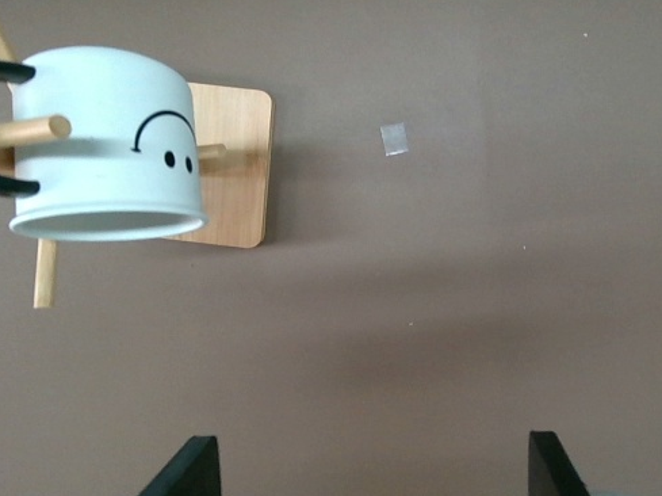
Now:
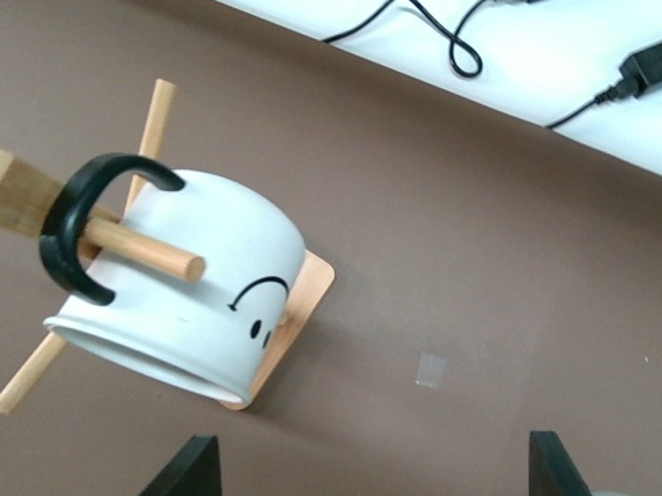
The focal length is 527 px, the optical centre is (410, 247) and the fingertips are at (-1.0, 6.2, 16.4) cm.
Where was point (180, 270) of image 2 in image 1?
[49, 133]
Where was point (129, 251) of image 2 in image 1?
[10, 140]
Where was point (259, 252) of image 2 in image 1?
[133, 96]
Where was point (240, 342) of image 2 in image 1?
[162, 174]
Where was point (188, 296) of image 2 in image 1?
[94, 156]
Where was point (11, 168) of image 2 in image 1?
out of view
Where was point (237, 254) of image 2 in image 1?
[113, 105]
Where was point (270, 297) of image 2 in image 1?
[167, 129]
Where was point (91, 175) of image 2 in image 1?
out of view
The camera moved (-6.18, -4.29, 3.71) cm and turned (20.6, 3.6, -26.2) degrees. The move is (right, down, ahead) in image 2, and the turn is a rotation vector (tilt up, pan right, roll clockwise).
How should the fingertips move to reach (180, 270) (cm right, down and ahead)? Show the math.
In image 1: (49, 133)
Lens distortion: small
With the camera's turn undone = (49, 133) rotated by (-20.6, -3.6, 26.2) degrees = (70, 166)
Disparity in x = 70 - 180 = -110 px
Pixels from centre = 70 - 410 = -340 px
Depth = (focal length * move right - pixels from centre * move ahead) / disparity = (527 * (-6.18) - (-340) * 3.71) / (-110) = (-3256.86 - (-1261.4)) / (-110) = -1995.46 / (-110) = 18.1 cm
Right of the camera = (x - centre x) * depth / focal length = (180 - 410) * 18.1 / 527 = -7.9 cm
Down from the camera = (y - centre y) * depth / focal length = (270 - 247) * 18.1 / 527 = 0.8 cm
Offset = (right, down, depth) - fingertips = (-7.9, 0.8, 18.1) - (-1.0, 6.2, 16.4) = (-6.9, -5.4, 1.7) cm
Between the fingers? no
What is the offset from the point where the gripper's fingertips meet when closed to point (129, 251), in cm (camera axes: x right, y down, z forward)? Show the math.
In image 1: (10, 140)
Lens distortion: small
With the camera's turn undone = (10, 140) rotated by (-20.6, -3.6, 26.2) degrees = (32, 154)
Disparity in x = 32 - 129 = -97 px
Pixels from centre = 32 - 410 = -378 px
Depth = (focal length * move right - pixels from centre * move ahead) / disparity = (527 * (-6.18) - (-378) * 3.71) / (-97) = (-3256.86 - (-1402.38)) / (-97) = -1854.48 / (-97) = 19.1 cm
Right of the camera = (x - centre x) * depth / focal length = (129 - 410) * 19.1 / 527 = -10.2 cm
Down from the camera = (y - centre y) * depth / focal length = (251 - 247) * 19.1 / 527 = 0.1 cm
Offset = (right, down, depth) - fingertips = (-10.2, 0.1, 19.1) - (-1.0, 6.2, 16.4) = (-9.2, -6.1, 2.7) cm
Between the fingers? no
